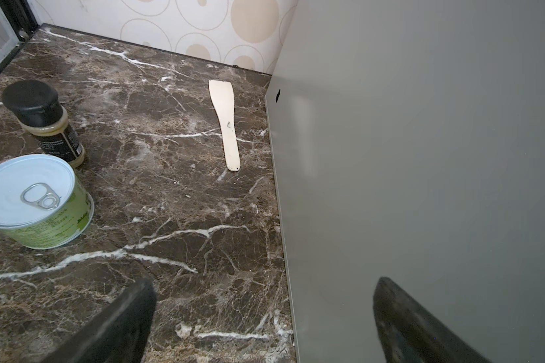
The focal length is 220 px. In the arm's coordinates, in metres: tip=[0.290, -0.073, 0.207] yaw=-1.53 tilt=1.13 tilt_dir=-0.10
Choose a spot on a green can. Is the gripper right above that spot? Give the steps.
Green can: pixel (30, 199)
Going straight down, the gripper lands at: (209, 326)
Gap right in the picture ≈ -0.187 m
Gap up in the picture ≈ 0.091 m
Picture right, in the arm's axes = (cos(yaw), sin(yaw)) = (cos(-1.53), sin(-1.53)) = (0.041, -0.999)
Picture up, in the arm's axes = (-sin(yaw), cos(yaw)) = (0.999, 0.041)
Move = gap right × picture right + gap up × picture up = -0.187 × (0.041, -0.999) + 0.091 × (0.999, 0.041) = (0.083, 0.191) m
Target = tip + move = (0.290, -0.073) + (0.083, 0.191) = (0.373, 0.118) m
Distance to move = √(0.083² + 0.191²) = 0.208 m
Lined up (within 0.02 m)? 0.208 ≥ 0.02, so no
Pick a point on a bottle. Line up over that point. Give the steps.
Bottle: pixel (30, 97)
Going straight down, the gripper lands at: (209, 326)
Gap right in the picture ≈ -0.207 m
Gap up in the picture ≈ 0.168 m
Picture right, in the arm's axes = (cos(yaw), sin(yaw)) = (cos(-1.53), sin(-1.53)) = (0.041, -0.999)
Picture up, in the arm's axes = (-sin(yaw), cos(yaw)) = (0.999, 0.041)
Move = gap right × picture right + gap up × picture up = -0.207 × (0.041, -0.999) + 0.168 × (0.999, 0.041) = (0.159, 0.214) m
Target = tip + move = (0.290, -0.073) + (0.159, 0.214) = (0.449, 0.141) m
Distance to move = √(0.159² + 0.214²) = 0.267 m
Lined up before the move (within 0.02 m)? 0.267 ≥ 0.02, so no
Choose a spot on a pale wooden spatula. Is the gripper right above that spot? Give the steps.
Pale wooden spatula: pixel (220, 89)
Going straight down, the gripper lands at: (209, 326)
Gap right in the picture ≈ -0.028 m (as if seen from straight overhead; perspective puts the point's pixel right of the landing spot)
Gap up in the picture ≈ 0.381 m
Picture right, in the arm's axes = (cos(yaw), sin(yaw)) = (cos(-1.53), sin(-1.53)) = (0.041, -0.999)
Picture up, in the arm's axes = (-sin(yaw), cos(yaw)) = (0.999, 0.041)
Move = gap right × picture right + gap up × picture up = -0.028 × (0.041, -0.999) + 0.381 × (0.999, 0.041) = (0.379, 0.044) m
Target = tip + move = (0.290, -0.073) + (0.379, 0.044) = (0.669, -0.029) m
Distance to move = √(0.379² + 0.044²) = 0.382 m
Lined up (within 0.02 m)? 0.382 ≥ 0.02, so no
